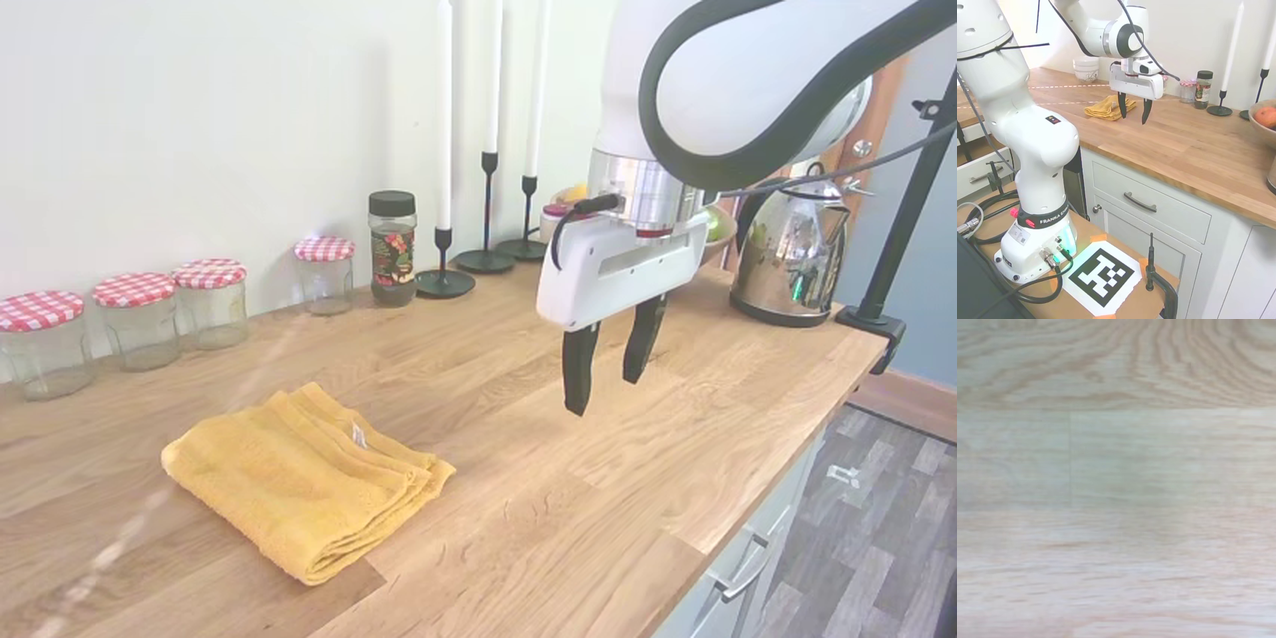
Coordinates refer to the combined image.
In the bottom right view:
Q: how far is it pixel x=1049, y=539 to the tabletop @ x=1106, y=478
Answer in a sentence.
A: The segment joining pixel x=1049, y=539 and the tabletop @ x=1106, y=478 has a length of 39 mm.
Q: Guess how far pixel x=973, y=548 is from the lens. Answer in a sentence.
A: The camera is separated from pixel x=973, y=548 by 187 mm.
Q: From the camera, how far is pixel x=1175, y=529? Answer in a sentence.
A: The camera sees pixel x=1175, y=529 at a depth of 189 mm.
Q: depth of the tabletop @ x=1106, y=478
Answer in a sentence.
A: The tabletop @ x=1106, y=478 sits 189 mm from the camera.
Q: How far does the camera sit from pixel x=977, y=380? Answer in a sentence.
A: The image puts pixel x=977, y=380 at a depth of 187 mm.
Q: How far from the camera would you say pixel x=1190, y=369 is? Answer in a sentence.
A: From where the picture was taken, pixel x=1190, y=369 is about 188 mm away.
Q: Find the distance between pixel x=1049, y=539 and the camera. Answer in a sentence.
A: Pixel x=1049, y=539 is at a depth of 188 mm.
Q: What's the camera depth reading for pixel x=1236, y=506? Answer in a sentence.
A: Seen from the camera, pixel x=1236, y=506 lies at a depth of 189 mm.
